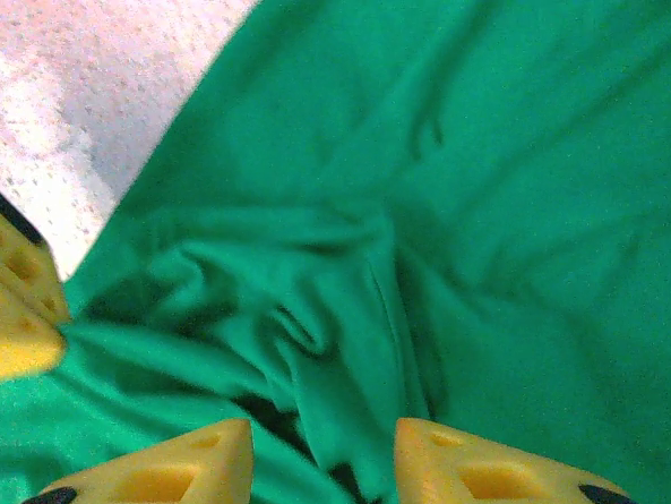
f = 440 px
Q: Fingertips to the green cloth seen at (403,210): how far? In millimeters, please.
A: 137 millimeters
